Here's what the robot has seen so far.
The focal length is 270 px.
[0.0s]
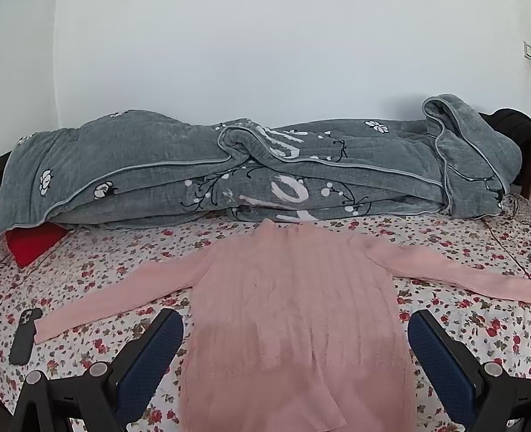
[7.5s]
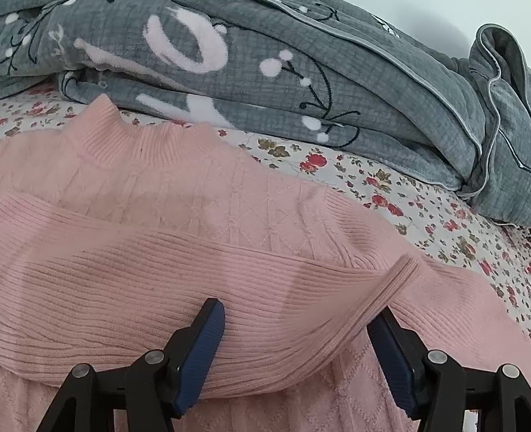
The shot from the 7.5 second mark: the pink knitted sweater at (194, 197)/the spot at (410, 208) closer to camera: the pink knitted sweater at (194, 197)
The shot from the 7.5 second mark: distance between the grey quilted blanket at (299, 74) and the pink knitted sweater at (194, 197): 7.0 inches
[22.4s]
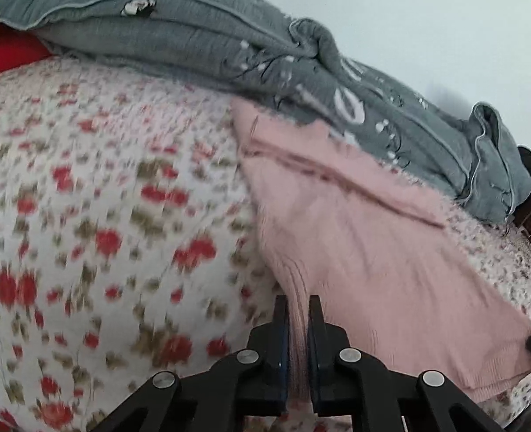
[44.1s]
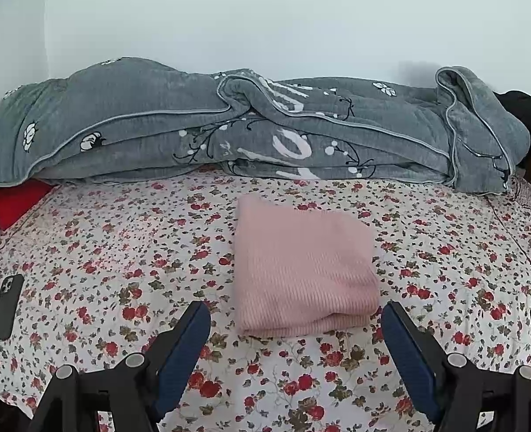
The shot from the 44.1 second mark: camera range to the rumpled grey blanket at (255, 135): 24.1 inches
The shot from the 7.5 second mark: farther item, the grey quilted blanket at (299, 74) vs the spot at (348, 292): the grey quilted blanket at (299, 74)
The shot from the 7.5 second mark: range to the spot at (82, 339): 3.5 inches
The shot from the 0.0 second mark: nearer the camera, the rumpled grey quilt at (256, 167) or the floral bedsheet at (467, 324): the floral bedsheet
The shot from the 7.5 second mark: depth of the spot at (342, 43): 9.7 inches
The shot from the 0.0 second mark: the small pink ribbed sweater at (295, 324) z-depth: 15.0 inches
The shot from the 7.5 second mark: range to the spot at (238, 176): 8.2 inches
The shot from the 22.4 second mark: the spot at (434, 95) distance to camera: 32.3 inches
